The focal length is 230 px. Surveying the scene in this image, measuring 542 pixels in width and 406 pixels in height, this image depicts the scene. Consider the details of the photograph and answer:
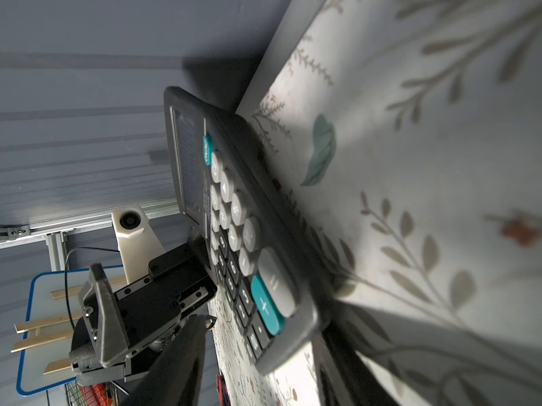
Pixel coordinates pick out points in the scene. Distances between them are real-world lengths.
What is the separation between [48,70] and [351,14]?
132mm

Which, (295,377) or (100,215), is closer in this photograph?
(295,377)

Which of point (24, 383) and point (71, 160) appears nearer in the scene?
point (71, 160)

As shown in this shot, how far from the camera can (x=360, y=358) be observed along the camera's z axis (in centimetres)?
7.3

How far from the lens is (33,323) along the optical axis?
426 mm

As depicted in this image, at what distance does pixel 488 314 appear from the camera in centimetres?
4.2

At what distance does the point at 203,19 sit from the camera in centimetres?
9.2

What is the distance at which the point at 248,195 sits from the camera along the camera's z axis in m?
0.086

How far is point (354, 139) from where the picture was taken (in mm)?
61

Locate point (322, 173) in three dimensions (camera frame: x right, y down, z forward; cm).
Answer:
(1.6, -0.9, 7.4)

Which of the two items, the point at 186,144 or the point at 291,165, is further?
the point at 186,144

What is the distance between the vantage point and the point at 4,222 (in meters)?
0.487

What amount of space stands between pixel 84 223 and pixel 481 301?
0.814 m

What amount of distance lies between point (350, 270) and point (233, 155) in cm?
5.8

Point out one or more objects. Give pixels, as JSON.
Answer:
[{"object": "black calculator", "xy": [246, 228]}]

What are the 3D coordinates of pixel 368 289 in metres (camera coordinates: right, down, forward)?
(0.027, 0.022, 0.065)

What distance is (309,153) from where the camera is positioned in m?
0.079

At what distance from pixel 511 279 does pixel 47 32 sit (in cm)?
14.8
